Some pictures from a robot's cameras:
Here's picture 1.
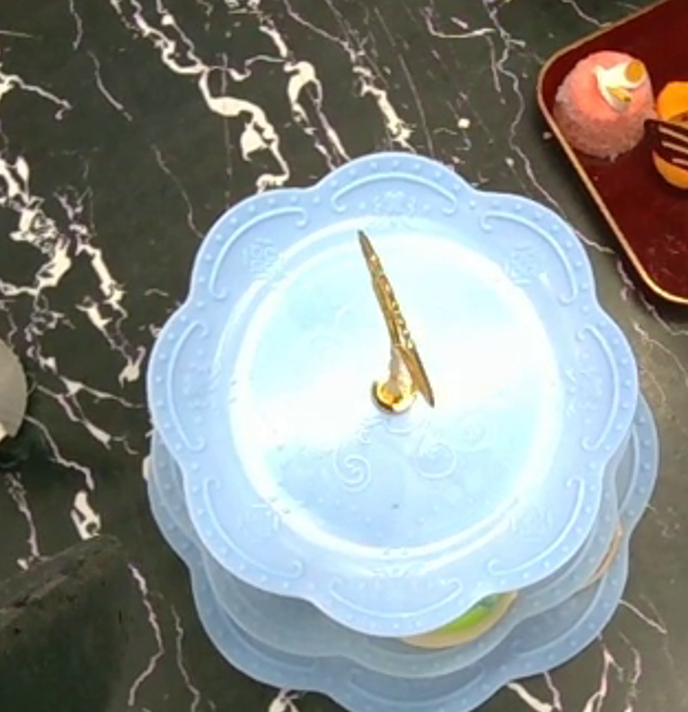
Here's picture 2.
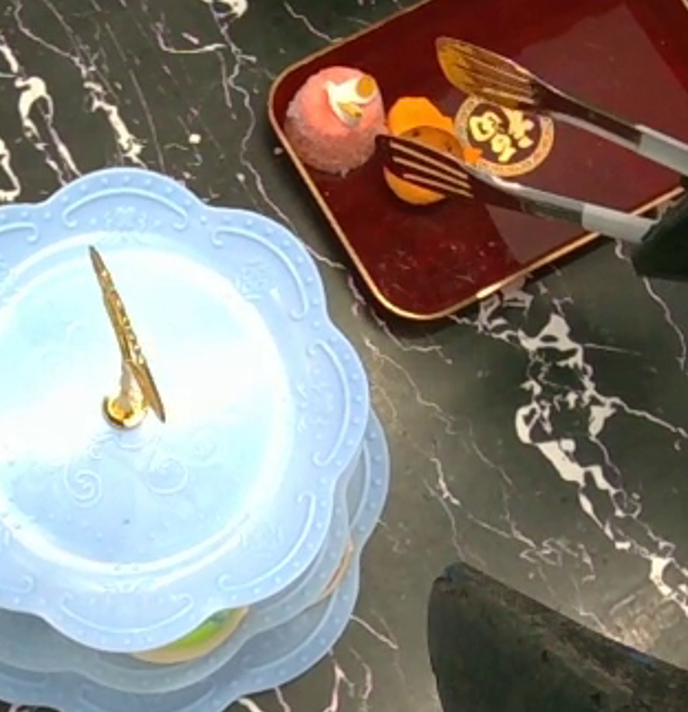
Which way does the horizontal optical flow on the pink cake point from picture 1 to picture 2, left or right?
left
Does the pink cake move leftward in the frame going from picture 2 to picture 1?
no
